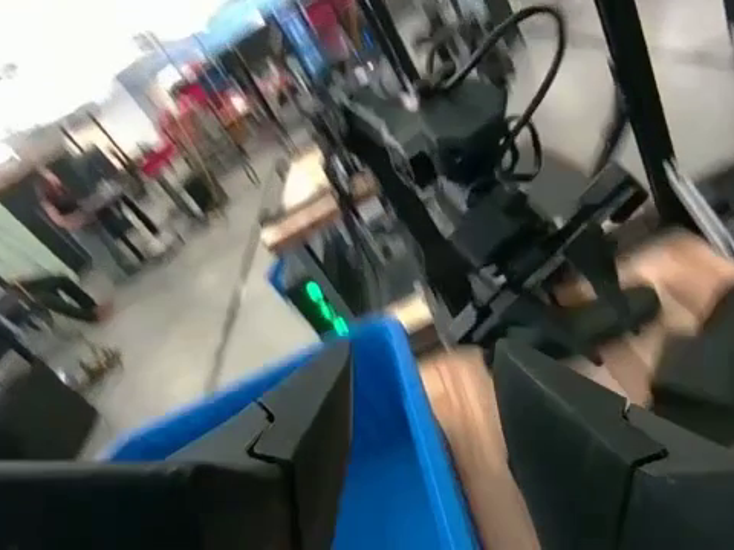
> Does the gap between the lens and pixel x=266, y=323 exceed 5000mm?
No
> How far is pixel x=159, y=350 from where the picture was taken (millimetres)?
About 4184mm
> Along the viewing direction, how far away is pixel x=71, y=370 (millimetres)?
About 4589mm
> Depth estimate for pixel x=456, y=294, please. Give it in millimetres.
About 835mm
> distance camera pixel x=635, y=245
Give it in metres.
About 0.803m
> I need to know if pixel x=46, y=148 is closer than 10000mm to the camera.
Yes
